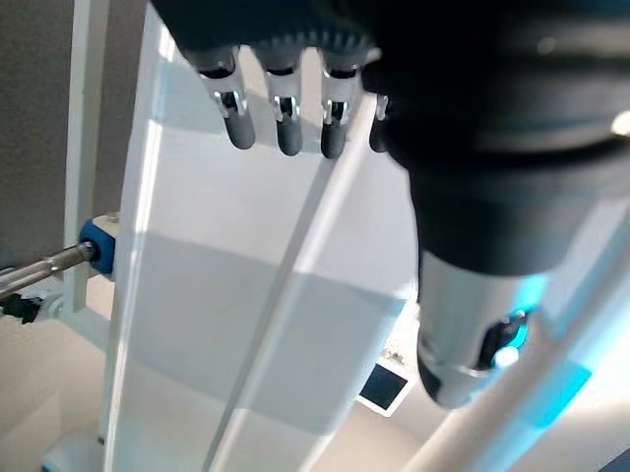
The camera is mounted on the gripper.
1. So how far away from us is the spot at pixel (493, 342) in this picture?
About 6.9 cm.
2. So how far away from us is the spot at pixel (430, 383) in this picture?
About 8.5 cm.
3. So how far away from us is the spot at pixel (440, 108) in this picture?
About 5.0 cm.
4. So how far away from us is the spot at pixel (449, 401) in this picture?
About 8.5 cm.
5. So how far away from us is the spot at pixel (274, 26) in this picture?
About 6.2 cm.
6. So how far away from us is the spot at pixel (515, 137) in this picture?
About 4.6 cm.
